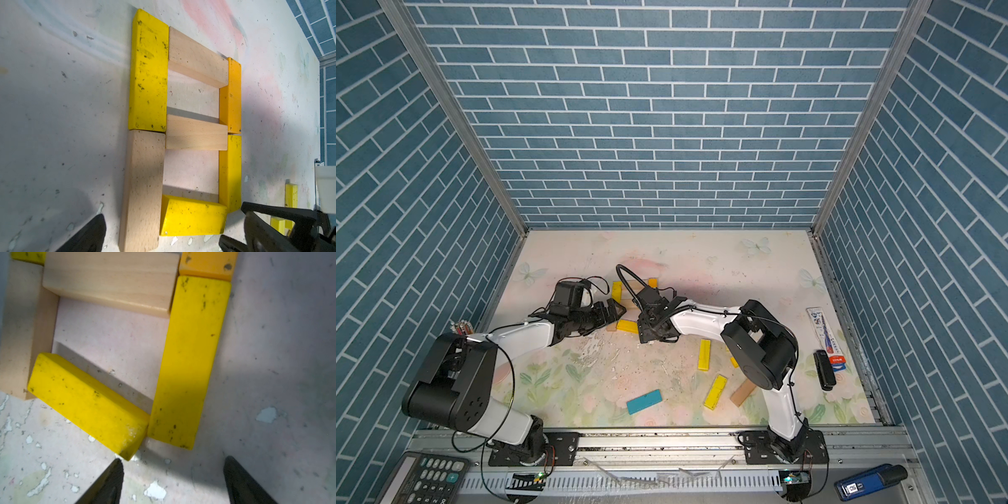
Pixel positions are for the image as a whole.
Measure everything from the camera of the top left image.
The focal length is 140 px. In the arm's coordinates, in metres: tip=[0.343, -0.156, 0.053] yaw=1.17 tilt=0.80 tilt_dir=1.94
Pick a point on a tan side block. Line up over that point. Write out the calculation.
Tan side block: pixel (141, 191)
Where the gripper would land: (155, 202)
Error right in the image ≈ -0.013 m
Error up in the image ≈ 0.011 m
Image right, in the arm's axes = (cos(yaw), sin(yaw)) = (cos(1.17), sin(1.17)) = (0.390, 0.921)
Image up, in the arm's axes = (-sin(yaw), cos(yaw)) = (-0.921, 0.390)
Move = error right * image right + error up * image up = -0.013 * (0.390, 0.921) + 0.011 * (-0.921, 0.390) = (-0.015, -0.008) m
Target = tip + move = (0.343, -0.156) + (-0.015, -0.008) = (0.328, -0.164) m
Distance to move = sqrt((-0.015)^2 + (-0.008)^2) = 0.017 m
Lined up before the move (within 0.02 m)? 0.017 < 0.02, so yes
